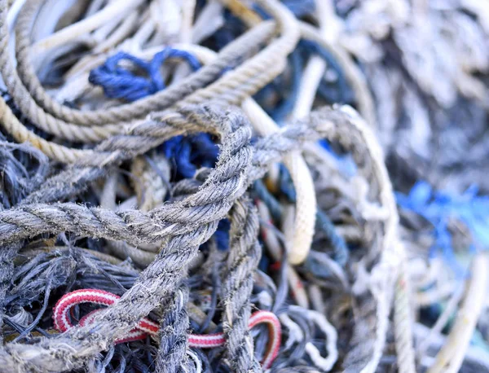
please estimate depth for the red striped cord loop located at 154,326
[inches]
roughly 24.6 in
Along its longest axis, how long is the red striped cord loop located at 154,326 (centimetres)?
roughly 20.0 cm
